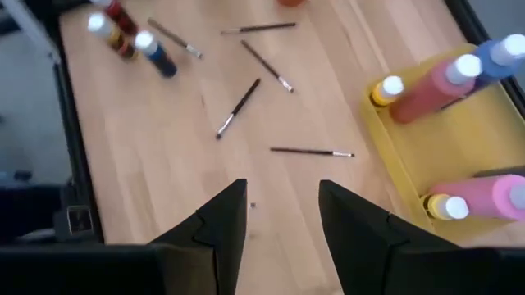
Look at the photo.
To decrease the gap between the thin paintbrush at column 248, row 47 and the small yellow paint bottle at column 389, row 89 by moving only the thin paintbrush, do I sweep it right or left in the image?
Answer:
Right.
With pixel rows counted downward from the top edge, which has the larger row number, the tall pink bottle at column 493, row 195 or the thin paintbrush?
Answer:
The tall pink bottle.
In a nearest-first ordering of the tall pink bottle at column 493, row 195 and the thin paintbrush by distance from the camera, would placing the thin paintbrush second be wrong or correct?
Answer:
Correct.
Seen from behind a backlit sign showing this photo, does the thin paintbrush appear to the left or right of the tall pink bottle at column 493, row 195?
Answer:
Right.
Compared with the thin paintbrush, does the tall pink bottle at column 493, row 195 need the focus ring turned more toward infinity?
Answer:
No.
From the viewpoint of someone standing in front of the camera but facing toward the lens, on which side, right or left, does the tall pink bottle at column 493, row 195 sit relative to the small yellow paint bottle at column 389, row 89?
Answer:
Left.
